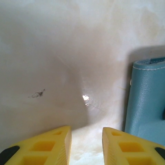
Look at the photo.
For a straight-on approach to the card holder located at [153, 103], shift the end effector 2 inches to the right and 0 inches up.
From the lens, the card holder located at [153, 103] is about 4 inches away.
